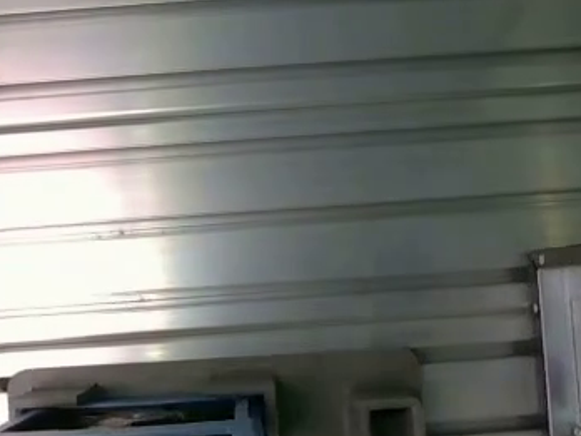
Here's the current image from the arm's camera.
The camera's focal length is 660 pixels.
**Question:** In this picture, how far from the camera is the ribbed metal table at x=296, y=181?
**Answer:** 36.3 centimeters.

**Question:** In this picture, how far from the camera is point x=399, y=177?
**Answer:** 36.7 centimeters.

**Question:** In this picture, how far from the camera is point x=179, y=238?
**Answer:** 35.6 centimeters.

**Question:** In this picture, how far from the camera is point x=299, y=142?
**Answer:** 36.6 centimeters.

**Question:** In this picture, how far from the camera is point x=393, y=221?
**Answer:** 36.5 centimeters.

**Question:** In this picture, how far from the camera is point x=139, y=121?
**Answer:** 36.1 centimeters.

